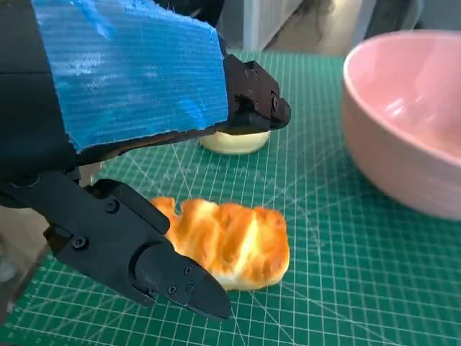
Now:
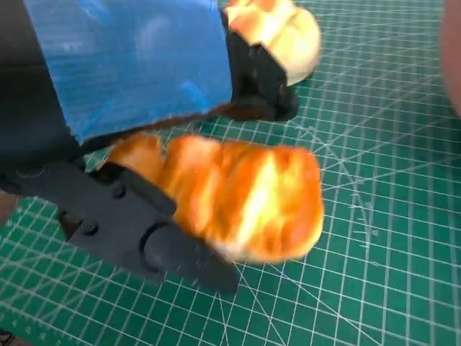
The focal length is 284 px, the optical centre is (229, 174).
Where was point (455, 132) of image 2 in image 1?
[360, 177]
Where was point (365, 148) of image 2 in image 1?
[309, 191]
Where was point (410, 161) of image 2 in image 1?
[337, 197]
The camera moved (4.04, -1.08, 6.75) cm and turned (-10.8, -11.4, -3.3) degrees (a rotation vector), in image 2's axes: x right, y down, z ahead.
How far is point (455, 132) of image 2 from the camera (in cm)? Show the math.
Match in image 1: (360, 177)
Lens distortion: small
With the camera's turn undone = (360, 177) rotated by (10.8, 11.4, 3.3) degrees = (440, 130)
Parallax in x = 440 − 455 = -15 px
Pixels from centre = 440 − 229 = 211 px
Depth = (focal length × move right − pixels from centre × move ahead) ÷ parallax = (284 × 4.04 − 211 × 6.75) ÷ (-15) = (1147.36 − 1424.25) ÷ (-15) = -276.89 ÷ (-15) = 18.5 cm
